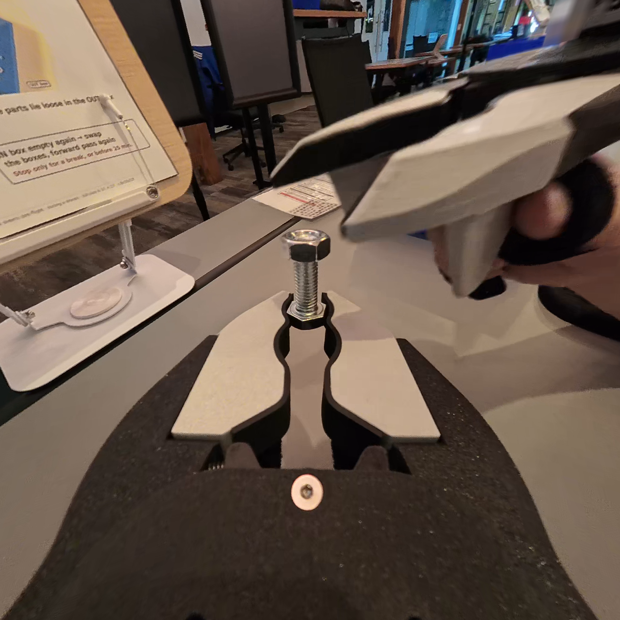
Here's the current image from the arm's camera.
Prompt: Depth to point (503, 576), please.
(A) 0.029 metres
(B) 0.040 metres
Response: B

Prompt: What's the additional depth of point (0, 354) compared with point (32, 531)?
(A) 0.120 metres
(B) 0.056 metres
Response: A

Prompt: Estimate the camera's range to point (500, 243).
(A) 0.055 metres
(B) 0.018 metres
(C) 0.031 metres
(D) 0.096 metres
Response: D

